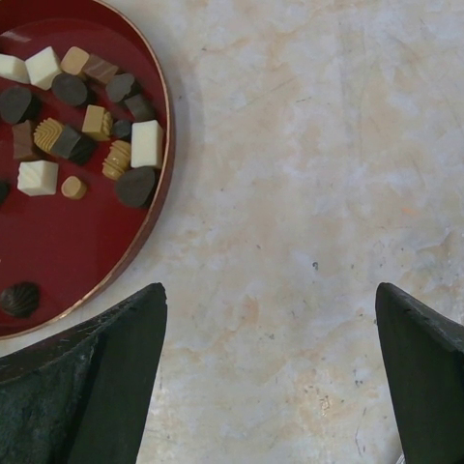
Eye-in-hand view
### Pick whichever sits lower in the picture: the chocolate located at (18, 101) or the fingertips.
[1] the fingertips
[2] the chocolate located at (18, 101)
1

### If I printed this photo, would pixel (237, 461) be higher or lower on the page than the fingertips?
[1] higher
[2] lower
2

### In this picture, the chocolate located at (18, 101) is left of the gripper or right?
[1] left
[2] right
1

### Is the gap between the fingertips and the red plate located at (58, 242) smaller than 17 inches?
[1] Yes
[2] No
1

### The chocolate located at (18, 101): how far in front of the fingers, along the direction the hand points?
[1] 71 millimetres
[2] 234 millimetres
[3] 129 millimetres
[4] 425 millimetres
2

